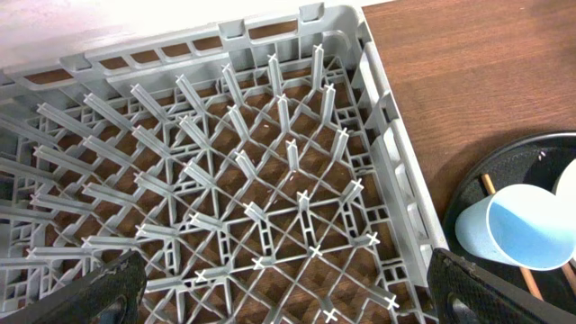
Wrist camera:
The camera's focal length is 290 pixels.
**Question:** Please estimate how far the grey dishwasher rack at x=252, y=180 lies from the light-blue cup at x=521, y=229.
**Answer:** The distance is about 30.1 centimeters.

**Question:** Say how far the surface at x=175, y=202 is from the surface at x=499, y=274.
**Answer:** About 39.1 centimeters apart.

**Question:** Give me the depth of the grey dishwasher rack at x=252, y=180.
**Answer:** 36.9 centimeters.

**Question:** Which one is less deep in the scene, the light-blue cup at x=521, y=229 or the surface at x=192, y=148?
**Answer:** Looks like the light-blue cup at x=521, y=229.

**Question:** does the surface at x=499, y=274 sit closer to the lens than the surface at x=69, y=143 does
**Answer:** Yes.

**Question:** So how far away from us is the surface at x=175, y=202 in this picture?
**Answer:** About 36.7 centimeters from the camera.

